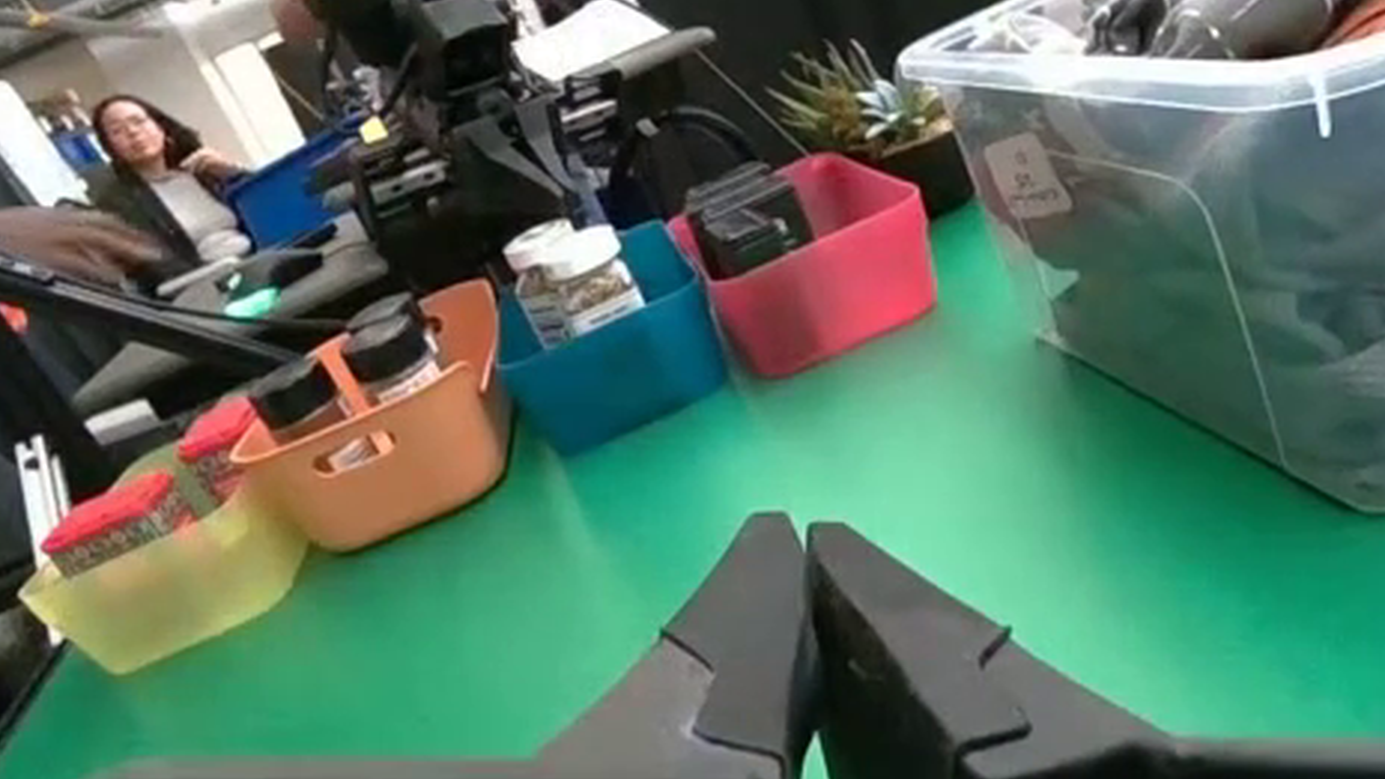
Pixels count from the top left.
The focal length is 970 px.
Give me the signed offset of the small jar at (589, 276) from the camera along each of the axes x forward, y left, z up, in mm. 542, 66, 65
